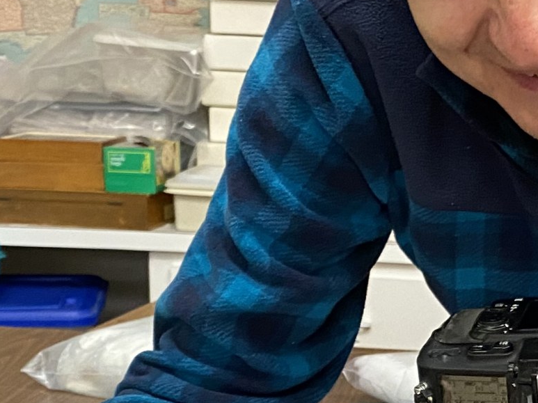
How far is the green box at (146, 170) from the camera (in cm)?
271.1
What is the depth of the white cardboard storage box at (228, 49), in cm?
276.2
